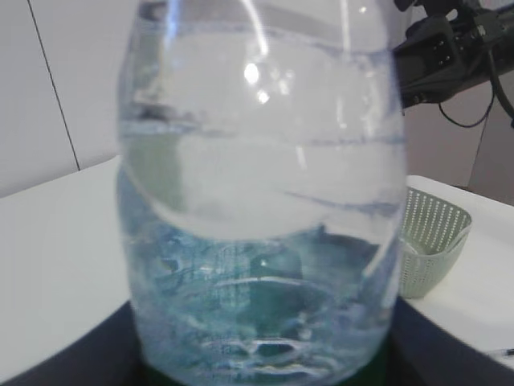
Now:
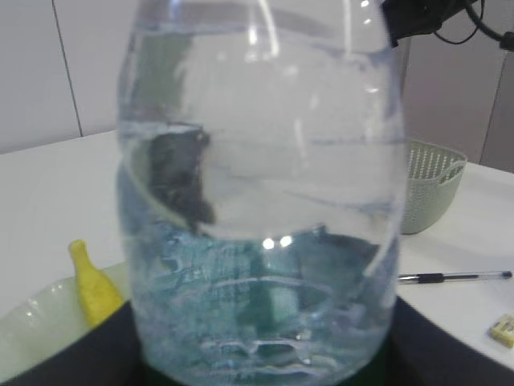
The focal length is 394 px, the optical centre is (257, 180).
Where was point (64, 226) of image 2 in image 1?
[71, 298]
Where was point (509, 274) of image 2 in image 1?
[512, 352]
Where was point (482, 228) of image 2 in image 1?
[485, 288]
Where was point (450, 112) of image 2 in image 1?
[449, 105]
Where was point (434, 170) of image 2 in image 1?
[437, 223]
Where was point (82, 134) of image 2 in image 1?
[79, 168]
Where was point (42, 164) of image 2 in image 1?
[42, 210]
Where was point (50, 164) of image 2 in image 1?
[50, 210]
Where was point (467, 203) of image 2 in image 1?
[470, 252]
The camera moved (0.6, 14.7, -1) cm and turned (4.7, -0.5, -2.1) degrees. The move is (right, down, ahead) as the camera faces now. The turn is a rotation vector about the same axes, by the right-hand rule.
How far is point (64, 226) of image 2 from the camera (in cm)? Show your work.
In image 1: (71, 298)
Lens distortion: small
With the camera's turn undone = (71, 298) rotated by (-4.7, 0.5, 2.1) degrees = (65, 327)
Shift in y = 327 − 226 = 101 px
Pixels from centre = 327 − 180 = 147 px
Depth = (focal length × move down − pixels from centre × move ahead) / shift = (394 × 14.7 − 147 × (-1)) / 101 = (5791.8 − (-147)) / 101 = 5938.8 / 101 = 58.8 cm
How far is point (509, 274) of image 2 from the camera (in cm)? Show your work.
In image 1: (512, 352)
Lens distortion: small
With the camera's turn undone = (512, 352) rotated by (-4.7, 0.5, 2.1) degrees = (520, 403)
Shift in y = 403 − 274 = 129 px
Pixels from centre = 403 − 180 = 223 px
Depth = (focal length × move down − pixels from centre × move ahead) / shift = (394 × 14.7 − 223 × (-1)) / 129 = (5791.8 − (-223)) / 129 = 6014.8 / 129 = 46.6 cm
